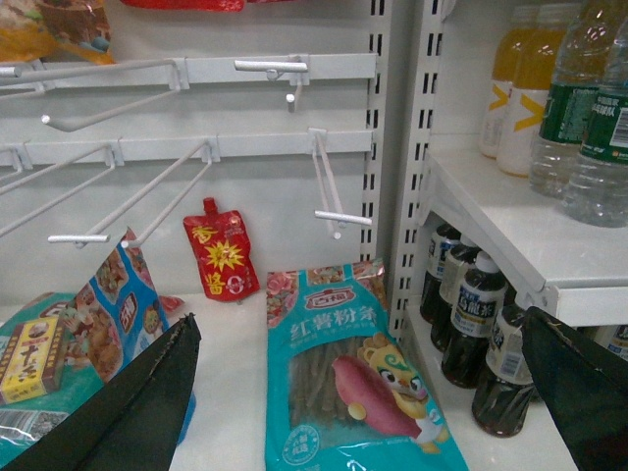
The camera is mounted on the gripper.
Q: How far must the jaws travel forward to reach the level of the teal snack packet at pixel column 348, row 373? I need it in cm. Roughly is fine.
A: 25 cm
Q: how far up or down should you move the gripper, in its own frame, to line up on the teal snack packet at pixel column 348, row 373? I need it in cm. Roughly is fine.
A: down by 30 cm
